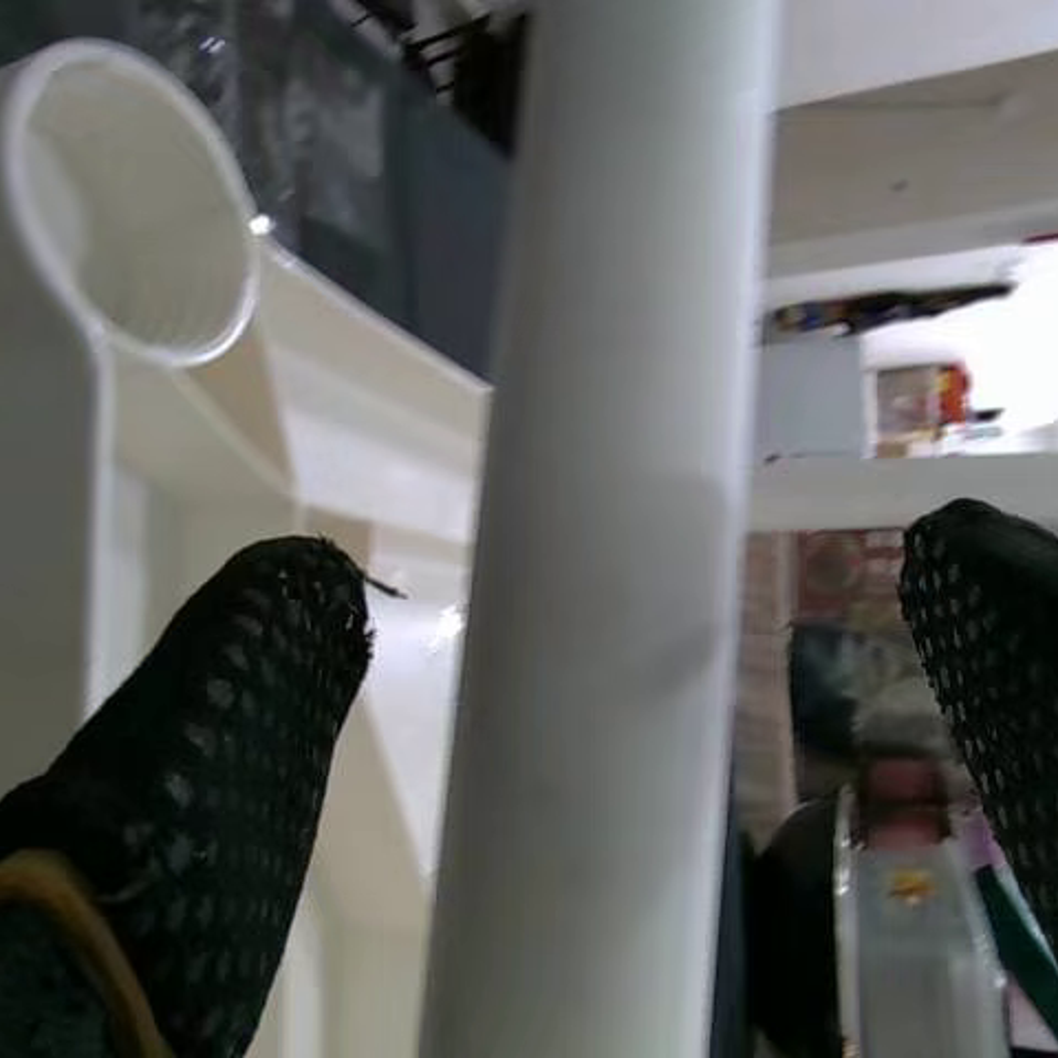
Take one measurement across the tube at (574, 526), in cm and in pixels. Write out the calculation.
Real size ≈ 2.6 cm
Opposite edges: (478, 519), (744, 540)
Size in the image = √((744 - 478)² + (540 - 519)²) = 267 px
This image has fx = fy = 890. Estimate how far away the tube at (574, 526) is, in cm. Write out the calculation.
Depth = focal length × real size / size in the image = 890 × 2.6 / 267 = 8.7 cm
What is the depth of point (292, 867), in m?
0.076
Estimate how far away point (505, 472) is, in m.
0.087
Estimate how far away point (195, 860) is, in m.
0.063
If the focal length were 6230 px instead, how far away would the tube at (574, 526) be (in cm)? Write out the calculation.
Depth = focal length × real size / size in the image = 6230 × 2.6 / 267 = 60.7 cm
